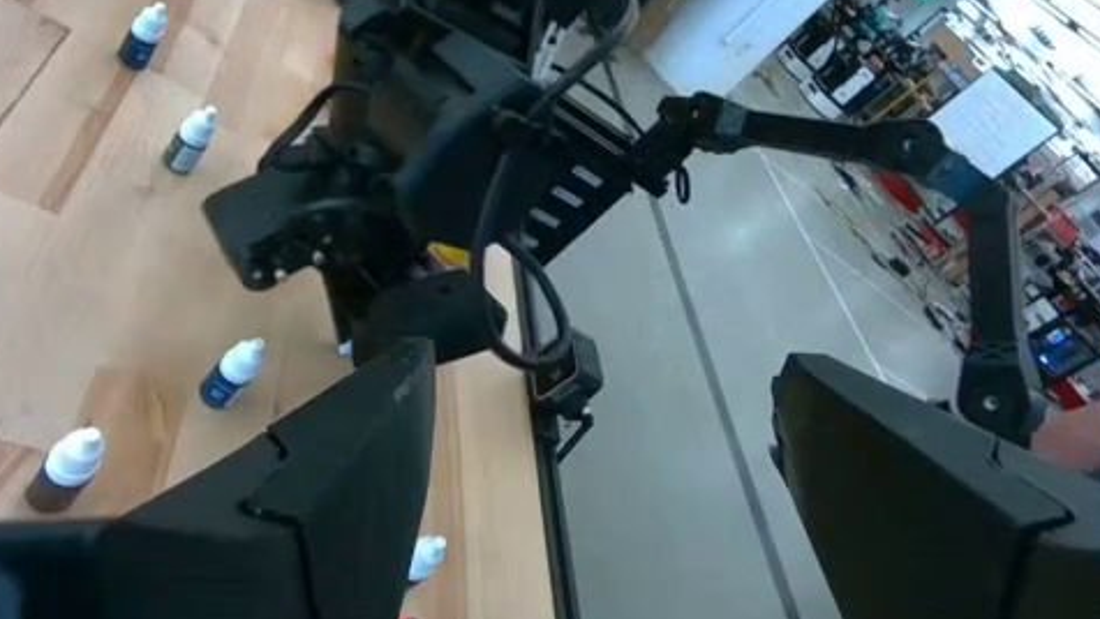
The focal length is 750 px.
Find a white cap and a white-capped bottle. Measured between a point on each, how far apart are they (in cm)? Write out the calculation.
White cap: at (72, 460), depth: about 27.8 cm
White-capped bottle: at (197, 130), depth: about 43.6 cm
Offset in the image plane: about 15.0 cm
Depth offset = 43.6 - 27.8 = 15.8 cm
Distance = sqrt(offset in the image plane^2 + depth offset^2) = sqrt(15.0^2 + 15.8^2) = 21.8 cm
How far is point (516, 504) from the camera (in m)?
0.441
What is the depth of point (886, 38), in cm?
468.0
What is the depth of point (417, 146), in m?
0.281
